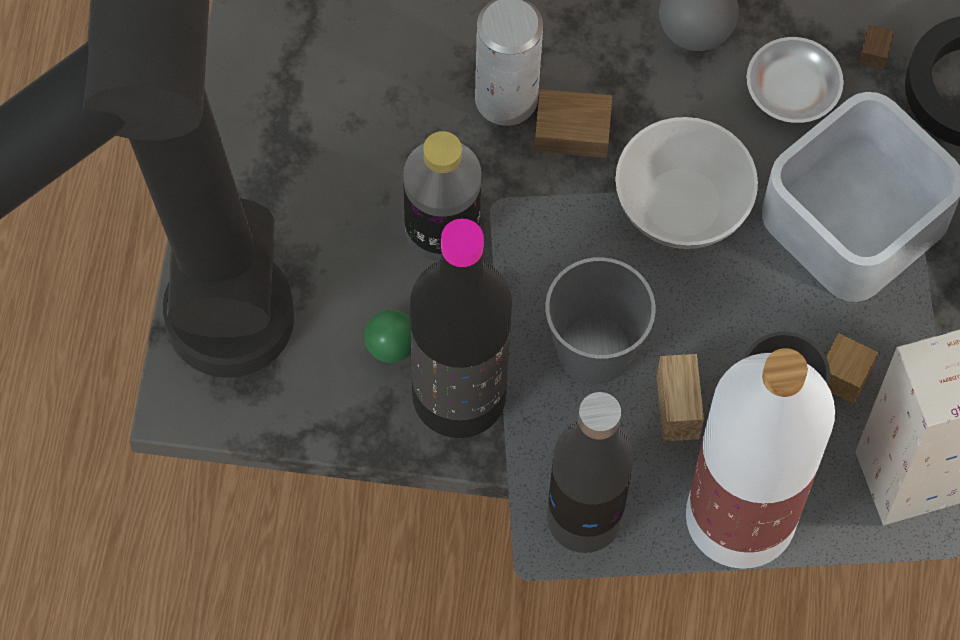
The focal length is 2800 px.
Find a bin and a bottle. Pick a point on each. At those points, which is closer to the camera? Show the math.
Bin: at (861, 196), depth ≈ 232.9 cm
Bottle: at (590, 477), depth ≈ 206.6 cm
Depths: 206.6 < 232.9
Closer to the camera: bottle
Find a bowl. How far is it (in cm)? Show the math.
Position in the image: (686, 182)
Edges: (616, 183), (757, 183)
Apparent size = 757 - 616 = 141 px
Real size ≈ 11.5 cm
Distance = focal length * real size / apparent size = 2800 * 11.5 / 141 = 228.4 cm
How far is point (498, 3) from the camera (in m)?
2.247
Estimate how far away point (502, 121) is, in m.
2.342
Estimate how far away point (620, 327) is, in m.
2.277
